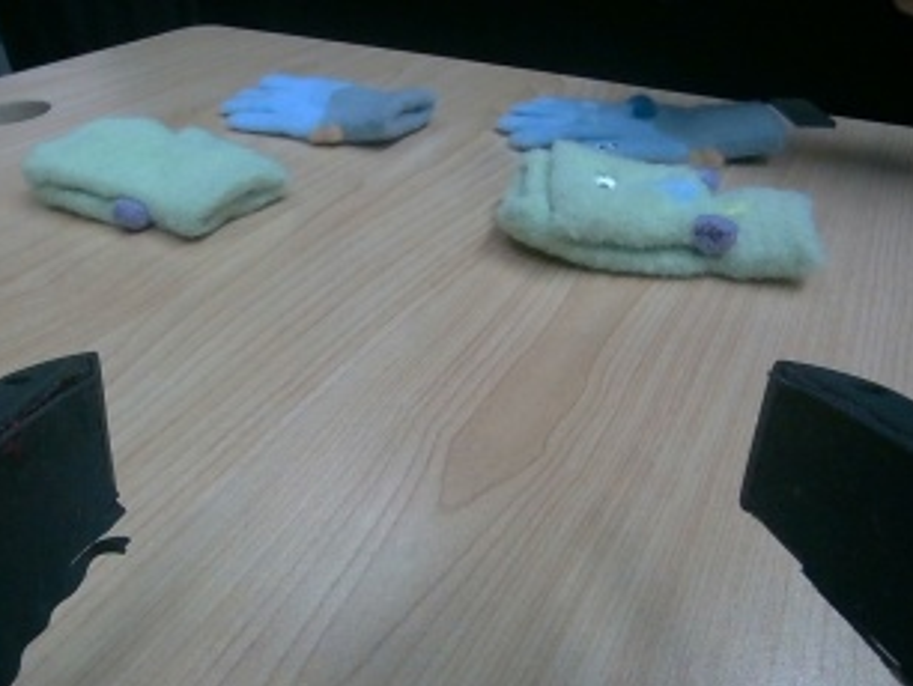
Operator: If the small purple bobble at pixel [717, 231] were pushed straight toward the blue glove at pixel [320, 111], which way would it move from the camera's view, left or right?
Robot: left
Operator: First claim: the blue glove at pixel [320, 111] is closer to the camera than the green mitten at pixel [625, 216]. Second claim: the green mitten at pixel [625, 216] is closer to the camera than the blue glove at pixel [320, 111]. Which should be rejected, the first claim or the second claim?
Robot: the first claim
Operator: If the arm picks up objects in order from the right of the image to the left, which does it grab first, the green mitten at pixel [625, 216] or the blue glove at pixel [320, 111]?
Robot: the green mitten
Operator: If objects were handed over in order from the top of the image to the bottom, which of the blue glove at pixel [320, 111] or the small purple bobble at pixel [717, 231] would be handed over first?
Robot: the blue glove
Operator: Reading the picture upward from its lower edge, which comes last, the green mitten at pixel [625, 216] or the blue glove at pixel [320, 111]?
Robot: the blue glove
